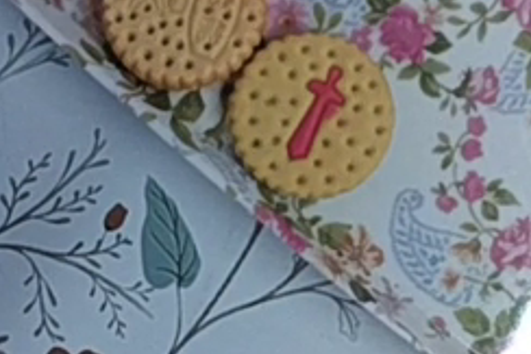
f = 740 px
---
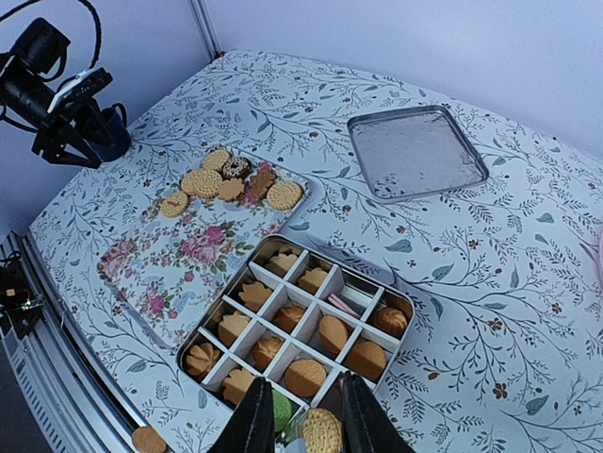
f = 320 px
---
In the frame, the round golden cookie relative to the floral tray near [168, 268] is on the right.
